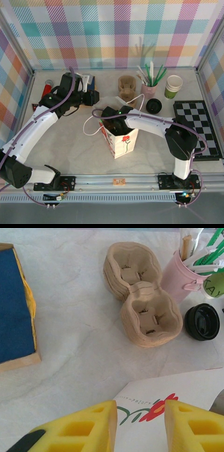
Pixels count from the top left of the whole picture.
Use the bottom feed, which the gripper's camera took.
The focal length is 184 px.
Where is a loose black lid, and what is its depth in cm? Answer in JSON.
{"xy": [202, 321], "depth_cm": 45.9}
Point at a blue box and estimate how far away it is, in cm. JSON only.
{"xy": [11, 307], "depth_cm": 30.1}
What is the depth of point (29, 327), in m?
0.296
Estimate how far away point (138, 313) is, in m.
0.377
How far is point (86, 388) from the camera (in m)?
0.334
